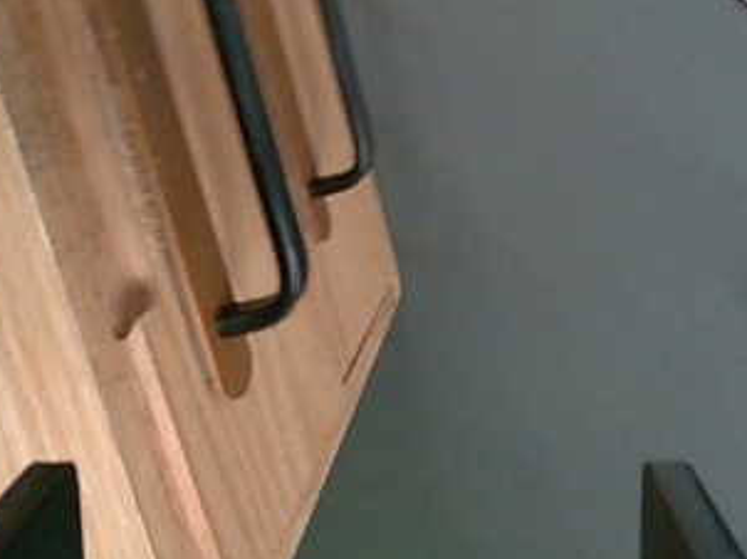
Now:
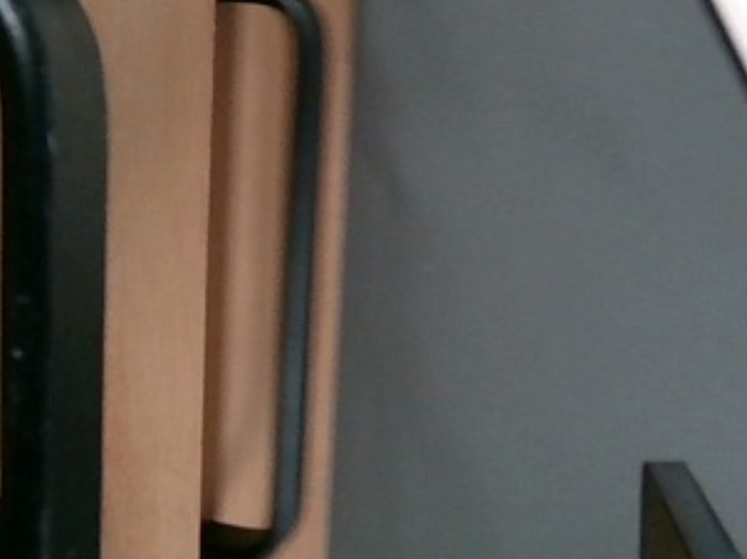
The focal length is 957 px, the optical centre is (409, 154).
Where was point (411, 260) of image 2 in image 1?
[389, 24]
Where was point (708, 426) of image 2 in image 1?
[621, 60]
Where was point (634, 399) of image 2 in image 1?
[567, 61]
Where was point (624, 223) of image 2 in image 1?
out of view
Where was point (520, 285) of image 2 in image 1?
[467, 12]
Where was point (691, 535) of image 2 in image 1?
on the gripper
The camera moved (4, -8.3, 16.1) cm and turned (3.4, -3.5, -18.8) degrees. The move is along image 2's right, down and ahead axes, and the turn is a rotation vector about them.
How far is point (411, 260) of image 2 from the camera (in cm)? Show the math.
Same point in image 1: (389, 24)
Lens distortion: small
Corrected for the turn = (389, 24) rotated by (-3.4, 3.5, 18.8) degrees = (480, 90)
Shift in y = 90 − 260 = -170 px
Pixels from centre = 90 − 154 = -64 px
Depth = (focal length × move down − pixels from centre × move ahead) ÷ shift = (957 × (-8.3) − (-64) × 16.1) ÷ (-170) = (-7943.1 − (-1030.4)) ÷ (-170) = -6912.7 ÷ (-170) = 40.7 cm
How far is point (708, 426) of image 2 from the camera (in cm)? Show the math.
Same point in image 1: (621, 60)
Lens distortion: small
Corrected for the turn = (621, 60) rotated by (-3.4, 3.5, 18.8) degrees = (692, 199)
Shift in y = 199 − 426 = -227 px
Pixels from centre = 199 − 154 = 45 px
Depth = (focal length × move down − pixels from centre × move ahead) ÷ shift = (957 × (-8.3) − 45 × 16.1) ÷ (-227) = (-7943.1 − 724.5) ÷ (-227) = -8667.6 ÷ (-227) = 38.2 cm
